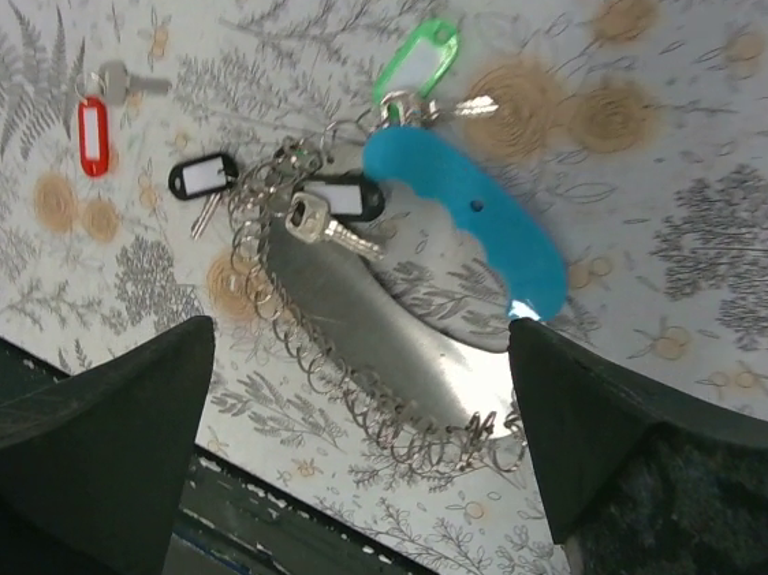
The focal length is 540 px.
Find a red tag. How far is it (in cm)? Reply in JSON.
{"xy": [92, 111], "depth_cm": 31.8}
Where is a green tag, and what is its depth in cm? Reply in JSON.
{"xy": [420, 63], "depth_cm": 24.3}
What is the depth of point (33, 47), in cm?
33.2
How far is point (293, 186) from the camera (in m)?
0.271
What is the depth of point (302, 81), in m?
0.268
